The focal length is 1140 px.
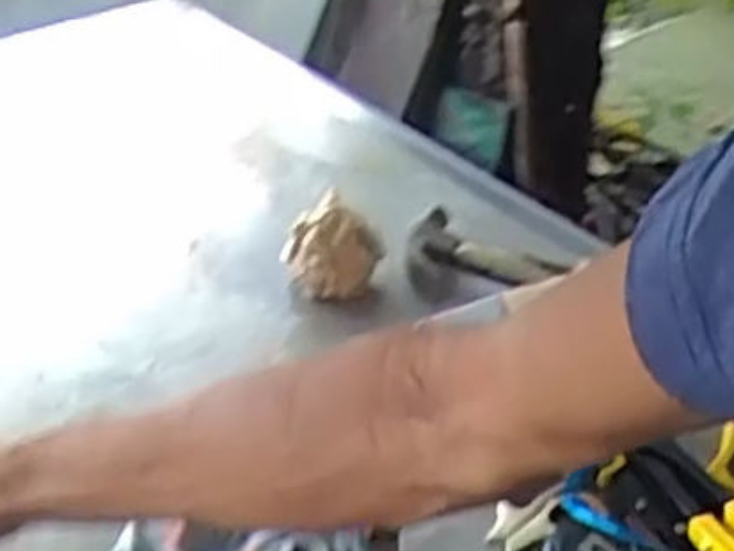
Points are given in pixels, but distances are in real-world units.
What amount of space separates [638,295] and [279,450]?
19.2cm

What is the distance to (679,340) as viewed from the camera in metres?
0.355

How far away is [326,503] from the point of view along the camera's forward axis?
0.493 meters

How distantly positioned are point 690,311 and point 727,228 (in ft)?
0.094

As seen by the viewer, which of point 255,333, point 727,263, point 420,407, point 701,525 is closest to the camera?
point 727,263

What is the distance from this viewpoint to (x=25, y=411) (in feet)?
3.027

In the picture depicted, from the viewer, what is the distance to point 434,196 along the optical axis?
127.8 cm

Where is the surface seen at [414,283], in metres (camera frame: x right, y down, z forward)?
(0.044, 0.007, 1.068)

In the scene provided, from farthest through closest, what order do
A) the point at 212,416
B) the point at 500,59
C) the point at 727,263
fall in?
the point at 500,59
the point at 212,416
the point at 727,263

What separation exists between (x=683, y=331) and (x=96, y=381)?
0.677 metres

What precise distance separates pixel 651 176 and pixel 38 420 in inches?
81.57

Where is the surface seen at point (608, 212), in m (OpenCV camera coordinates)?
(0.505, -0.133, 2.415)

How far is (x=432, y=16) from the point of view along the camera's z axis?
7.358ft

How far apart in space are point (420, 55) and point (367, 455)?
1.844 m

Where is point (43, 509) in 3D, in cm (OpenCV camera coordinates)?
(-15.9, 11.4, 55.8)

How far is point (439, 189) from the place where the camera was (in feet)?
4.205

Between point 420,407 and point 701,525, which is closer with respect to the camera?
point 420,407

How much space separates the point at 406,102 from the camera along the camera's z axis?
2.247 meters

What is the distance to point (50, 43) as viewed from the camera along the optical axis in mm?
1485

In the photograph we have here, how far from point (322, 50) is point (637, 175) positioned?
33.62 inches

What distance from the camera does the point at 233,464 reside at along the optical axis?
50.9 cm

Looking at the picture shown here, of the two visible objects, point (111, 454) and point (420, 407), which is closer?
point (420, 407)
